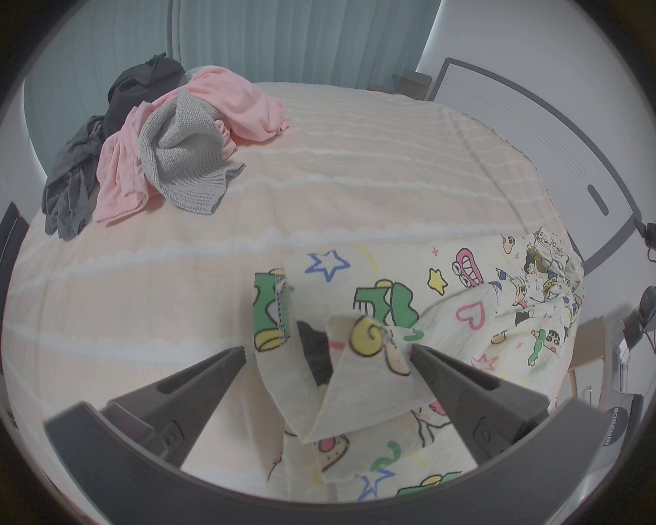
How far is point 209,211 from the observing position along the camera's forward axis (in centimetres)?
13.7

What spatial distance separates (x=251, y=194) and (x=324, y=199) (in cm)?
7.1

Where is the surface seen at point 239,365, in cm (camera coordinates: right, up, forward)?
(-4.8, -5.6, 8.2)

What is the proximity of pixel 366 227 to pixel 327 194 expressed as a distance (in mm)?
52

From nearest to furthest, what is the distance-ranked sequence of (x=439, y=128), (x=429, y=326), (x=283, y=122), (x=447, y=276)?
(x=429, y=326), (x=447, y=276), (x=283, y=122), (x=439, y=128)

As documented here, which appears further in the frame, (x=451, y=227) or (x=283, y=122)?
(x=283, y=122)

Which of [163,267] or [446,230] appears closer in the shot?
[163,267]

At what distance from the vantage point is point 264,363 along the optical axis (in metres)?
0.079

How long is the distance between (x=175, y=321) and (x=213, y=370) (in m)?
0.059

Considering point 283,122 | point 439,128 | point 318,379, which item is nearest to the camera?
point 318,379

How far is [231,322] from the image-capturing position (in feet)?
0.320

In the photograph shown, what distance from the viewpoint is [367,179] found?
0.199 m

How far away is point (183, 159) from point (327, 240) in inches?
6.39

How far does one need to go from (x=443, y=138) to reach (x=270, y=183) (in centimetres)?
59.4

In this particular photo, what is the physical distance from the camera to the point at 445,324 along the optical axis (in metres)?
0.105

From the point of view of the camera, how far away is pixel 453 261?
0.144m

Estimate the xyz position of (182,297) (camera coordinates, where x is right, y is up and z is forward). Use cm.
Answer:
(-9.8, -2.4, 9.8)

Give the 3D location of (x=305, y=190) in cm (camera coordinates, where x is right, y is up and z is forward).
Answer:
(-2.2, 7.2, 17.0)

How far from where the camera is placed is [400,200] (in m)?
0.189

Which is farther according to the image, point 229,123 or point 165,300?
point 229,123

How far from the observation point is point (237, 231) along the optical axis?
133mm

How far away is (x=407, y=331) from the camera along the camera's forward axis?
0.102 m

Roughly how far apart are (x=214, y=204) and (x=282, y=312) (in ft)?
0.405
